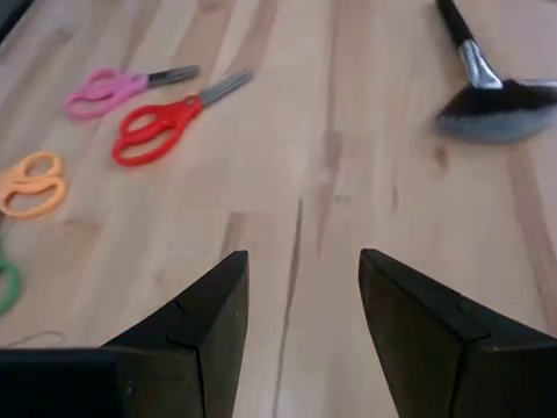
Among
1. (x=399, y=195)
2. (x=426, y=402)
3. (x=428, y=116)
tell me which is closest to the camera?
(x=426, y=402)

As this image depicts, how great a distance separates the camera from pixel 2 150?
0.32 meters

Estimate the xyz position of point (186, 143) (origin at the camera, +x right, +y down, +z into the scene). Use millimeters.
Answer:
(-68, -48, 277)

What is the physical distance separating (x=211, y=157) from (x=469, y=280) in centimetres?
17.6

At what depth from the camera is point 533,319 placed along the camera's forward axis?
0.17m

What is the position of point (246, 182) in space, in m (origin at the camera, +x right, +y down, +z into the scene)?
(-0.021, -0.017, 0.248)

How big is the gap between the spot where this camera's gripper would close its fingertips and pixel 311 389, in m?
0.10

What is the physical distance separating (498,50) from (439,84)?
0.05m

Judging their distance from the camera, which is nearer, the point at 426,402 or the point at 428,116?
the point at 426,402

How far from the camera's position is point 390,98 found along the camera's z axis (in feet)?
0.86

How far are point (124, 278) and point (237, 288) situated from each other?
168 millimetres

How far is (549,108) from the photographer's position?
0.22 metres

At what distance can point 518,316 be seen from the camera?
0.18 meters

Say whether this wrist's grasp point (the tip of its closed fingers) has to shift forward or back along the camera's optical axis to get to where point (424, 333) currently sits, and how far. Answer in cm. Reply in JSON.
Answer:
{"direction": "back", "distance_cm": 3.3}

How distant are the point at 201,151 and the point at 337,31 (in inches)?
6.00

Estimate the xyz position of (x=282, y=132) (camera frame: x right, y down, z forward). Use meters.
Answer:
(0.003, -0.053, 0.264)

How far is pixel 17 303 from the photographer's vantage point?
0.766 feet

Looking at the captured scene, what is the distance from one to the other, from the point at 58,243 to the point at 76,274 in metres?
0.03

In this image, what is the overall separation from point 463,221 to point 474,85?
96mm

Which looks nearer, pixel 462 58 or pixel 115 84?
pixel 462 58

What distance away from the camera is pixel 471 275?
190 mm

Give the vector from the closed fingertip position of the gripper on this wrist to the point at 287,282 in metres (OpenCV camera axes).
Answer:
(-0.005, 0.022, 0.097)

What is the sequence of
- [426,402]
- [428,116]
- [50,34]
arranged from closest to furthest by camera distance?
[426,402] < [428,116] < [50,34]

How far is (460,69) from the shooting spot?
0.26 meters

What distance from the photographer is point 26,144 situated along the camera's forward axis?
1.028 ft

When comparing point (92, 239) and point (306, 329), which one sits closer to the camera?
point (306, 329)

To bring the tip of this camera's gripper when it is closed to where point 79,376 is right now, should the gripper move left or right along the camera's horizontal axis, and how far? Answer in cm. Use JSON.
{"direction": "left", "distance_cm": 2.9}
